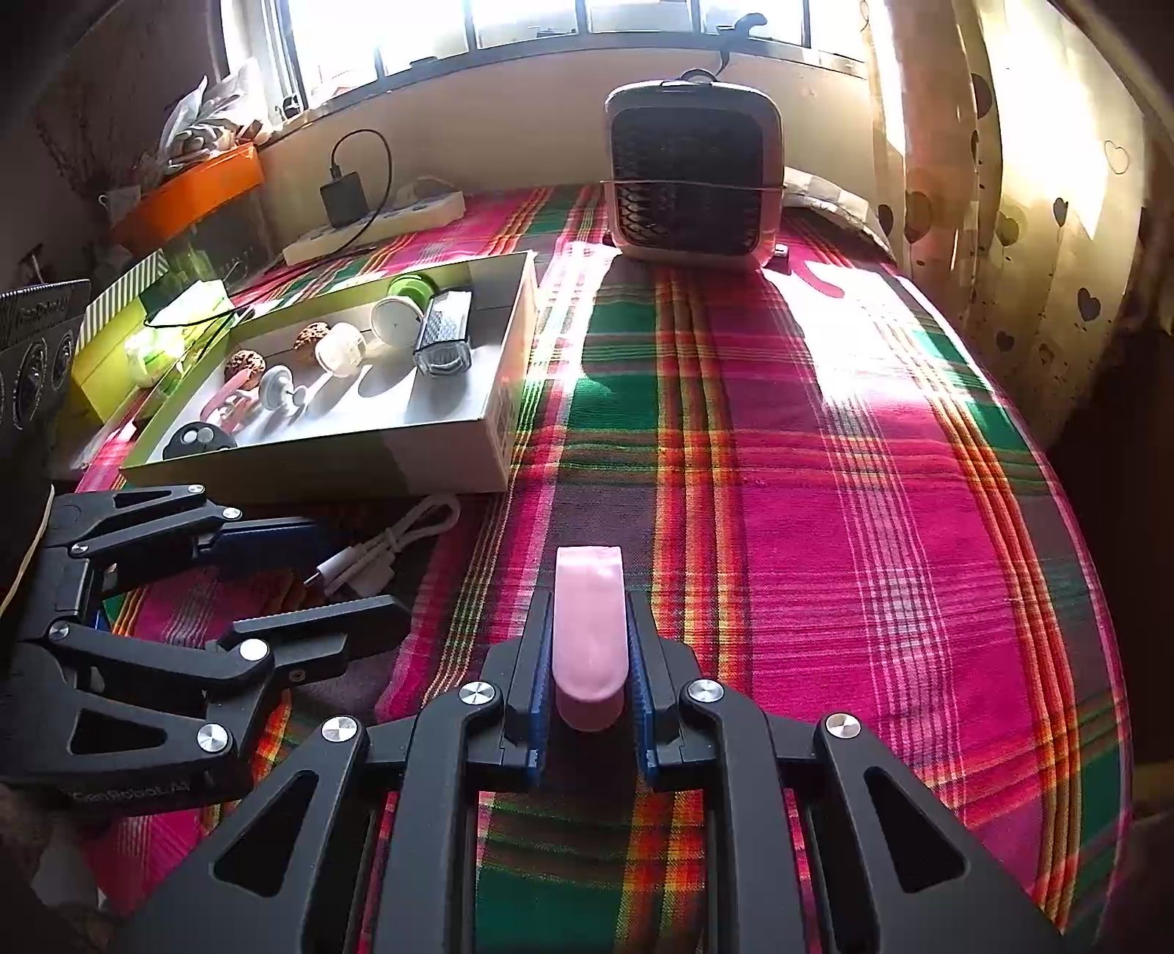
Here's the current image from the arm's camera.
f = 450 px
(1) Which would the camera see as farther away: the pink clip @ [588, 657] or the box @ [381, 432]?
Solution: The box.
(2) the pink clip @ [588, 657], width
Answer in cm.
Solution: Best guess: 1.7 centimetres.
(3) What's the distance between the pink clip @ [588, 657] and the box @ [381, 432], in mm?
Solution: The distance is about 99 millimetres.
